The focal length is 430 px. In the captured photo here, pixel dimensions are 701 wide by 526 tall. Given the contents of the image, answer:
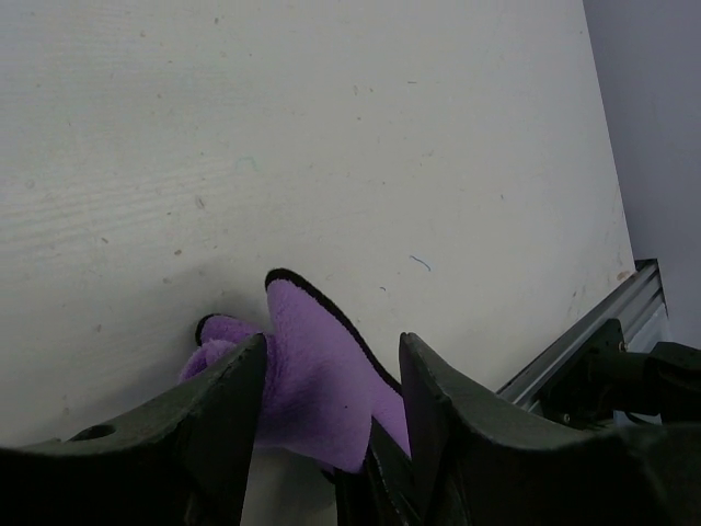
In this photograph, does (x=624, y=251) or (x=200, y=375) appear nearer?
(x=200, y=375)

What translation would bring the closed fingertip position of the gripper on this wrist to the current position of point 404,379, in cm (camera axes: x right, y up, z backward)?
(2.3, -1.0, 1.8)

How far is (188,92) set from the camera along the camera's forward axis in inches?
8.91

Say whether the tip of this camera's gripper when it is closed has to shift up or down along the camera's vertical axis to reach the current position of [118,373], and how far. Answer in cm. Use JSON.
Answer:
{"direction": "down", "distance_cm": 2.5}

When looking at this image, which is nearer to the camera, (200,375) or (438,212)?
(200,375)

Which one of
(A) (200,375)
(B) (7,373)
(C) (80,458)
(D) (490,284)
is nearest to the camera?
(C) (80,458)

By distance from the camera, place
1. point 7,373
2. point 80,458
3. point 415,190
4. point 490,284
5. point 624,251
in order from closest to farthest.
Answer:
point 80,458 → point 7,373 → point 415,190 → point 490,284 → point 624,251

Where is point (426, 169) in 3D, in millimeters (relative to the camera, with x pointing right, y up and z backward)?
(55, 78, -342)

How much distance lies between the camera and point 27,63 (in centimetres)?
18.3

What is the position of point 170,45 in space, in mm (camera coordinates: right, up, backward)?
(-98, 116, -222)

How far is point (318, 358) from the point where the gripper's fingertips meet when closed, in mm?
35

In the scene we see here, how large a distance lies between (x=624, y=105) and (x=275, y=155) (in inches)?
23.25

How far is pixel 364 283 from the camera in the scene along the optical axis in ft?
0.960

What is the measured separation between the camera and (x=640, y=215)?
2.122 feet

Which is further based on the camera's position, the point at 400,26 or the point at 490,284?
the point at 490,284

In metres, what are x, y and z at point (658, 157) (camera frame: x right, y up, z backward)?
(0.433, 0.157, -0.606)

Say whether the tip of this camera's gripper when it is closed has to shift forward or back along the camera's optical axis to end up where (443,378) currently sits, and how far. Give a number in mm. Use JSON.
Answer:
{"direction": "back", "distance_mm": 49}

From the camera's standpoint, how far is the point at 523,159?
43.6 cm

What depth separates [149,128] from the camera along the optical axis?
21.2cm

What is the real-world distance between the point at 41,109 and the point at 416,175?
237 mm

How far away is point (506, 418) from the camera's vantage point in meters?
0.076

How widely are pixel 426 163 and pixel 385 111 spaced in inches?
2.14

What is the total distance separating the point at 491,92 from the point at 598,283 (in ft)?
0.929

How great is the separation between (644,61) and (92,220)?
700 millimetres

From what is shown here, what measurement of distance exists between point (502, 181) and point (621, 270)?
0.966 ft

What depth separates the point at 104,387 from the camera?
0.628 feet

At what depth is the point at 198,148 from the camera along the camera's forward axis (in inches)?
8.95
